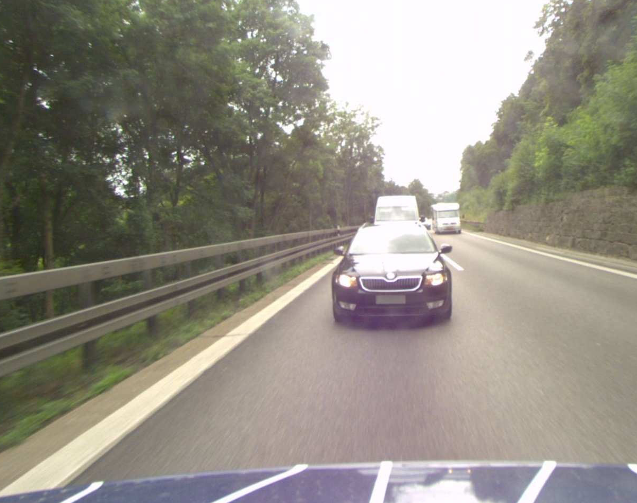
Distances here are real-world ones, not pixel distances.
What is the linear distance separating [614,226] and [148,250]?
1455 centimetres

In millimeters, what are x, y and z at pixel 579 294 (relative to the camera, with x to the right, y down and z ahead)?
(5258, 870, 9069)

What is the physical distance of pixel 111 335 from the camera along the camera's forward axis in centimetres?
555

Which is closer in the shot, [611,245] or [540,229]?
[611,245]

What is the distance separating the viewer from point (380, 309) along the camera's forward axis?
642 centimetres

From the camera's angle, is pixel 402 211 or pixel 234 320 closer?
pixel 234 320

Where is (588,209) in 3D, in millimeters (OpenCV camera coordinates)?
(10063, -1525, 16517)

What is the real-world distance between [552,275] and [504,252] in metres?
7.83

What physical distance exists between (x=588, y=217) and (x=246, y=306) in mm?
13352

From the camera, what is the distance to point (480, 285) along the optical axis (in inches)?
428

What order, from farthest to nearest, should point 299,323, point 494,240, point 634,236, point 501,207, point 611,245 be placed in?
point 501,207 > point 494,240 > point 611,245 > point 634,236 > point 299,323

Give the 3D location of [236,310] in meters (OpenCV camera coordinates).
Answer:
(-1.45, 1.10, 9.58)

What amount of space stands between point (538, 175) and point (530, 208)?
1919mm

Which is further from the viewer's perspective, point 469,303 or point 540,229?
point 540,229

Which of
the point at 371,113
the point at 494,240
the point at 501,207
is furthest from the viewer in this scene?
the point at 371,113

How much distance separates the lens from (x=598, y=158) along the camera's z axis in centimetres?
1622

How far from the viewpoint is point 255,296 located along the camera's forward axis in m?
11.0

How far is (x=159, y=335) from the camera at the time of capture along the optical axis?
7420mm

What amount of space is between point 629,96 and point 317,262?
37.9ft

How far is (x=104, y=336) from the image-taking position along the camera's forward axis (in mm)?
5448

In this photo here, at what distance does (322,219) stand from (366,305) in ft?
143

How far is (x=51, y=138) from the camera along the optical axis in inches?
591

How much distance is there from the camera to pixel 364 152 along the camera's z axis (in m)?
61.6
